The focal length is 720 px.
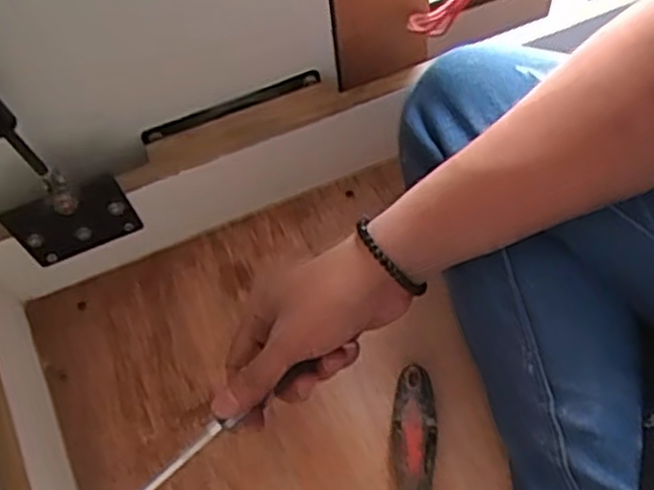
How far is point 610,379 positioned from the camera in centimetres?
42.2

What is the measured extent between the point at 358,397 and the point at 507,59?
26.4 cm

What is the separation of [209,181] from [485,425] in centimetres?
28.1

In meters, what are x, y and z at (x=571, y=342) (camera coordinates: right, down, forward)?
(0.151, 0.060, 0.430)

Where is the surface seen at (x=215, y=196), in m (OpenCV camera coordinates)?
(-0.087, -0.037, 0.597)

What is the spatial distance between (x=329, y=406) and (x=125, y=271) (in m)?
0.205

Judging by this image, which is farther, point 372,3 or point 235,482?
point 372,3

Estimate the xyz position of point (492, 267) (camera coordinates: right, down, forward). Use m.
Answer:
(0.104, 0.014, 0.444)

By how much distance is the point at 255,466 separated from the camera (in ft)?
1.704

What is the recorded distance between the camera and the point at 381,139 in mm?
634

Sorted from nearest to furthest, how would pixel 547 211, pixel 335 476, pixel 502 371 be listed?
pixel 547 211, pixel 502 371, pixel 335 476

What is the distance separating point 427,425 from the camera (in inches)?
19.62

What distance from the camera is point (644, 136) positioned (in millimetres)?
391

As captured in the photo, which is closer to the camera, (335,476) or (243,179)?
(335,476)

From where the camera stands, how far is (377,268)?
431 mm

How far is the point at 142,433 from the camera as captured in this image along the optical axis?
539 millimetres

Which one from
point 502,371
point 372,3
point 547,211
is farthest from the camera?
point 372,3

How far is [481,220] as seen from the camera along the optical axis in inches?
16.43

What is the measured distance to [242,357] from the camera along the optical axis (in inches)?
18.50

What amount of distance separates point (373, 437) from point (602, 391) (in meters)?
0.174

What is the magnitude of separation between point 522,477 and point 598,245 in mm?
160

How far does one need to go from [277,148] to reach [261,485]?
0.255 meters

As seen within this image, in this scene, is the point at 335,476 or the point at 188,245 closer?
the point at 335,476
